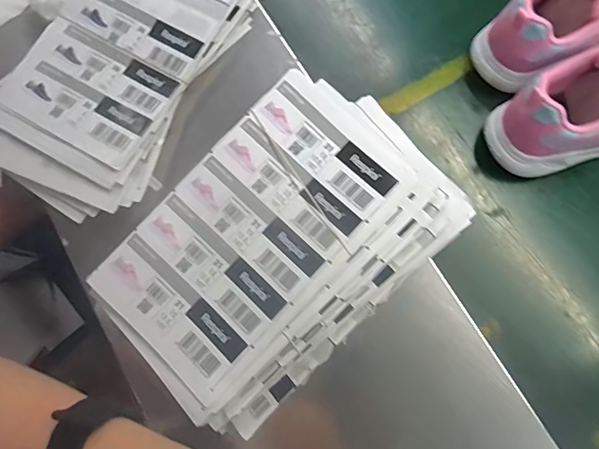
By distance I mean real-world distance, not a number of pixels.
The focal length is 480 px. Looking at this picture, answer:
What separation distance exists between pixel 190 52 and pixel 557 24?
337 millimetres

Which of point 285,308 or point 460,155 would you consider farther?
point 460,155

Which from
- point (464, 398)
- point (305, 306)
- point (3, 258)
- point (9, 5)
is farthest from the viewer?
point (3, 258)

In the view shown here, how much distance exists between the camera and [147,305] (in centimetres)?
38.4

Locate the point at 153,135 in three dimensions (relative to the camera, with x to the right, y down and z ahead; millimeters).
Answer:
(-128, -79, 430)

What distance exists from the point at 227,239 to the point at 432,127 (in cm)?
22.6

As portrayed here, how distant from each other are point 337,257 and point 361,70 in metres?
0.213

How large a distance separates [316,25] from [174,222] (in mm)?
256

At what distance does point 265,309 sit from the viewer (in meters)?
0.373

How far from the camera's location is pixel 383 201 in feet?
1.239

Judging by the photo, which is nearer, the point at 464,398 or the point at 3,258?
the point at 464,398

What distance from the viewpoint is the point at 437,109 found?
46.3 cm

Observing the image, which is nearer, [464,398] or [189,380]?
[189,380]

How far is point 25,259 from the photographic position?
0.942 metres

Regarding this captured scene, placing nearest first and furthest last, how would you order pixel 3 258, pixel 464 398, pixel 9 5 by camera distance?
pixel 464 398, pixel 9 5, pixel 3 258

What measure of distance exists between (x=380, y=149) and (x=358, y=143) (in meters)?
0.019

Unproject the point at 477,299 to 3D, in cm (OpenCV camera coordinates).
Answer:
(16.3, 6.8, 43.5)

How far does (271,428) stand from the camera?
0.482m

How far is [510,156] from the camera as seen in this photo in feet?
1.377

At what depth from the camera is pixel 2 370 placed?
301mm

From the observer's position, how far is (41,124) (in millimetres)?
435

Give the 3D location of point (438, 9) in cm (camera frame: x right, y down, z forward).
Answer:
(14.6, -22.4, 49.0)

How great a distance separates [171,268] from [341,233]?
5.39 inches
